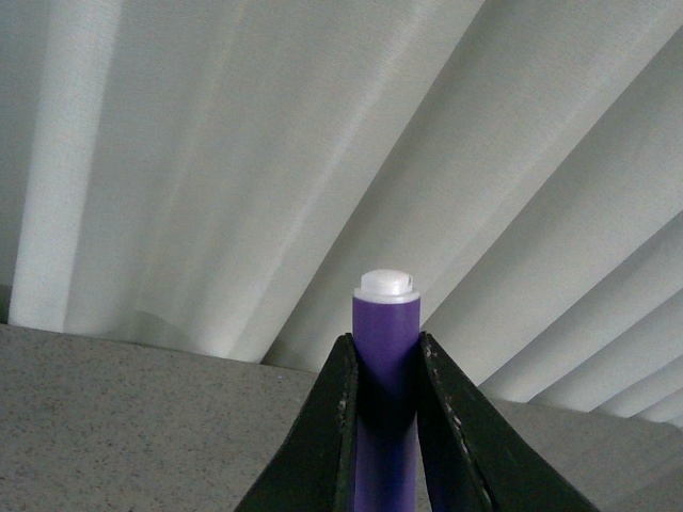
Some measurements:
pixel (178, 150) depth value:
13.0 in
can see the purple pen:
yes
